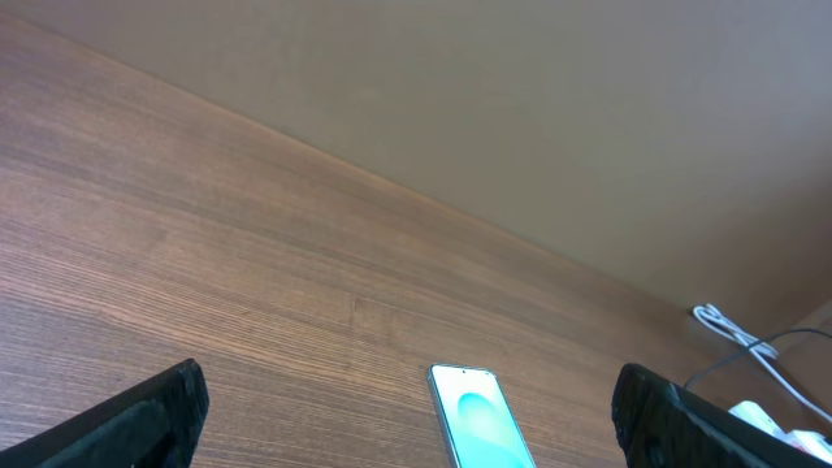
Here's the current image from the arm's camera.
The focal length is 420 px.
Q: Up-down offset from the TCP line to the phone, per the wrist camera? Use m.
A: Down: 0.204 m
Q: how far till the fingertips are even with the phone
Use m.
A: About 0.146 m
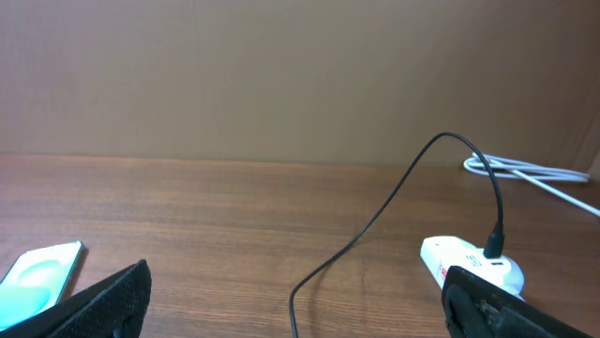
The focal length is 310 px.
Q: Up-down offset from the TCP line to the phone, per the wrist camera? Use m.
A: Down: 0.177 m
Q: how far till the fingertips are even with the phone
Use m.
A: About 0.175 m
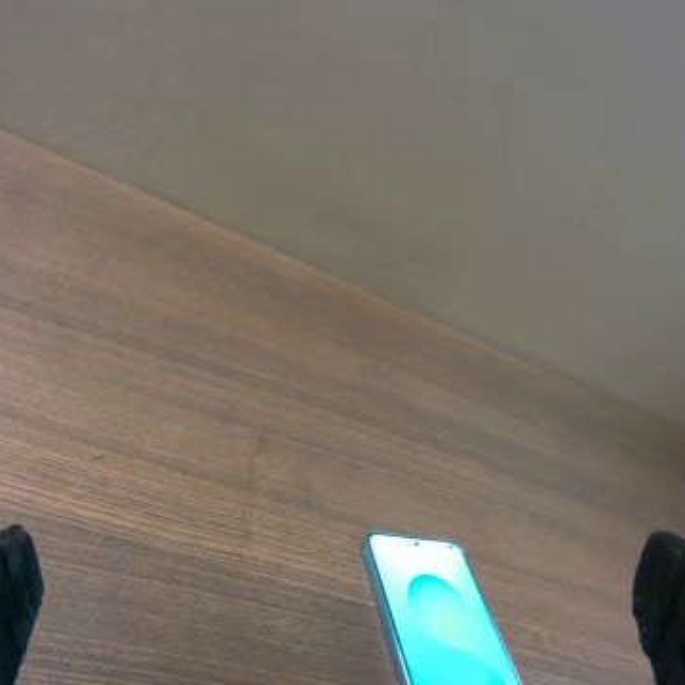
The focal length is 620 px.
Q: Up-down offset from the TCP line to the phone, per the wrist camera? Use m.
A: Down: 0.203 m
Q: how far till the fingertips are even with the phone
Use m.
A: About 0.151 m
